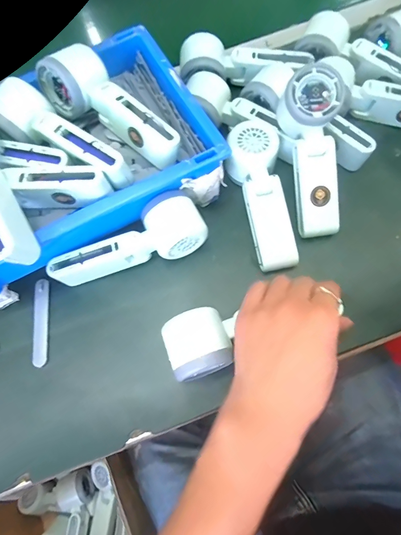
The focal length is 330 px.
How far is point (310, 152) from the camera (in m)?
0.33
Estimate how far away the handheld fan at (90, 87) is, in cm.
33.5
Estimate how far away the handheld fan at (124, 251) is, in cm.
35.5
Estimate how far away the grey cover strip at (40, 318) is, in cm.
35.4
